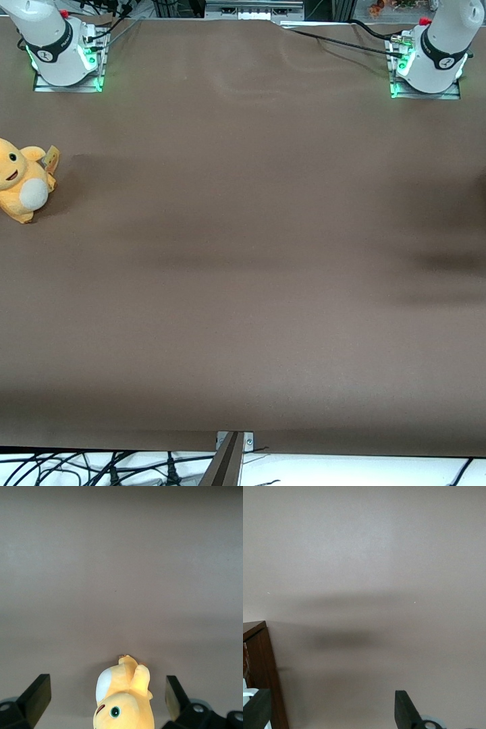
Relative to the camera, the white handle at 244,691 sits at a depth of 0.353 meters.
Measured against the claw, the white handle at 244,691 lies left.
